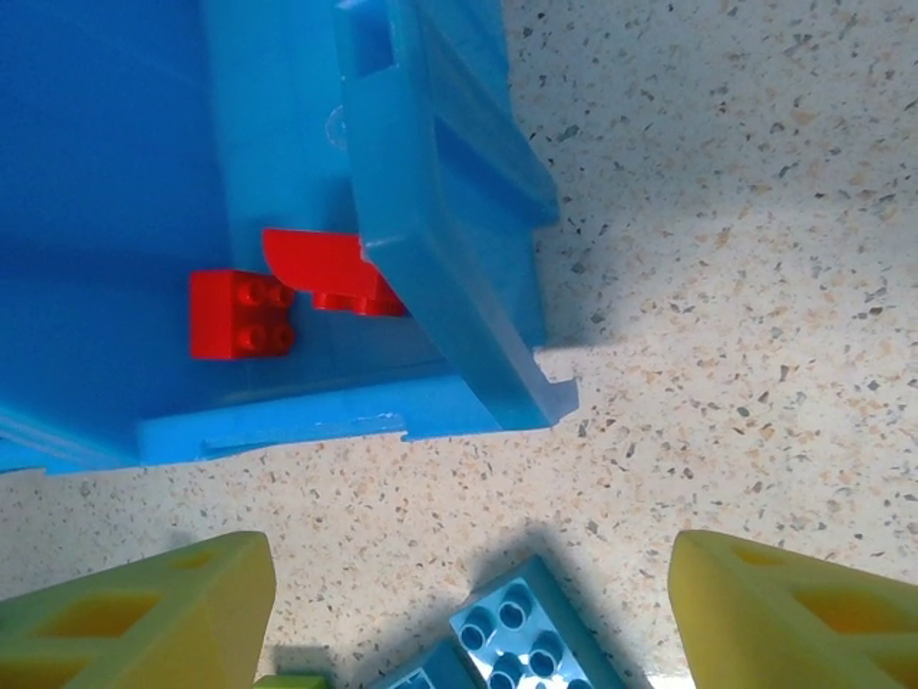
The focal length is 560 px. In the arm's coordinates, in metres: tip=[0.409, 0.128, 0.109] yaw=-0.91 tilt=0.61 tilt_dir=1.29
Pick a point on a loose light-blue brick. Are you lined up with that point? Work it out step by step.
Loose light-blue brick: pixel (518, 639)
Spot straight below the gripper: (582, 461)
Offset right in the image ≈ -0.017 m
Offset up in the image ≈ -0.054 m
Image right, in the arm's axes = (cos(yaw), sin(yaw)) = (cos(-0.91), sin(-0.91)) = (0.614, -0.790)
Image up, in the arm's axes = (-sin(yaw), cos(yaw)) = (0.790, 0.614)
Move = offset right × image right + offset up × image up = -0.017 × (0.614, -0.790) + (-0.054) × (0.790, 0.614) = (-0.053, -0.020) m
New position = tip + move = (0.409, 0.128) + (-0.053, -0.020) = (0.356, 0.108) m
Distance to move = √((-0.053)² + (-0.020)²) = 0.057 m
Lined up (within 0.02 m)? 0.057 ≥ 0.02, so no
